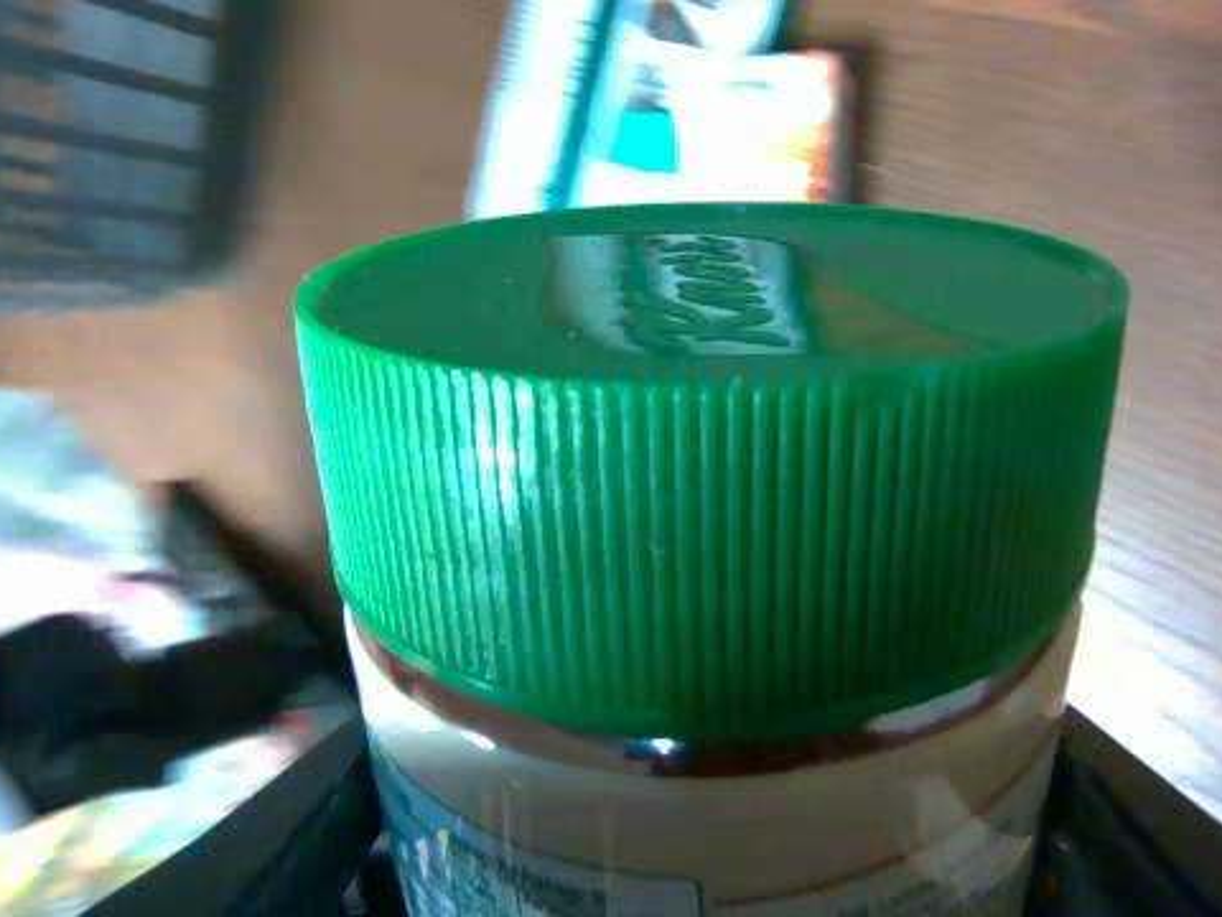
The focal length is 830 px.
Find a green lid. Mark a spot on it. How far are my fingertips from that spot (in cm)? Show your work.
Where the fingertips would meet: at (696, 758), depth ≈ 9.5 cm
Green lid: at (709, 424), depth ≈ 5.0 cm
Forward = object depth - fingertip depth = 5.0 - 9.5 = -4.5 cm
Right of the fingertips ≈ 0.1 cm
Down from the fingertips ≈ -3.7 cm
Straight-line distance = sqrt(forward^2 + right^2 + down^2) = sqrt((-4.5)^2 + 0.1^2 + (-3.7)^2) = 5.8 cm
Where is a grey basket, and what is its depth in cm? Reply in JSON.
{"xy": [75, 103], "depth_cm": 42.2}
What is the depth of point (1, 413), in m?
0.81
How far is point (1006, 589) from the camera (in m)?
0.06
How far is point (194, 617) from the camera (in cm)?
55.6
